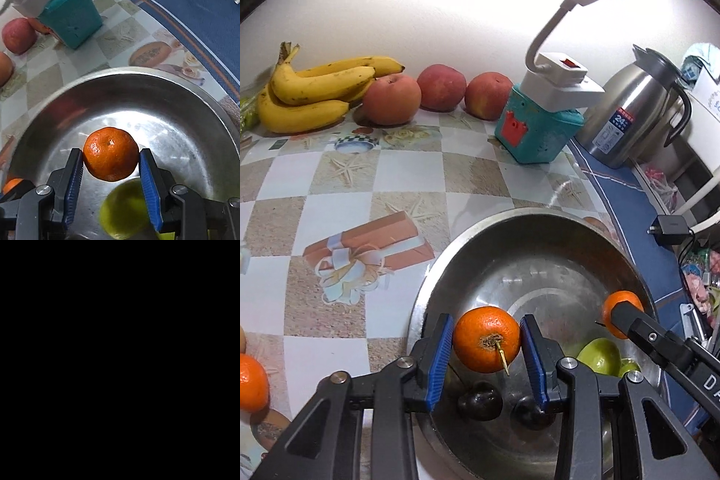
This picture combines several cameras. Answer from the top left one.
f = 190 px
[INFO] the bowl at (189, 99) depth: 15 centimeters
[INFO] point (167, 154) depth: 16 centimeters
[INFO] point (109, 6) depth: 30 centimeters
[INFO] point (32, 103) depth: 26 centimeters
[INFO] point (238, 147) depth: 11 centimeters
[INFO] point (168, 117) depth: 17 centimeters
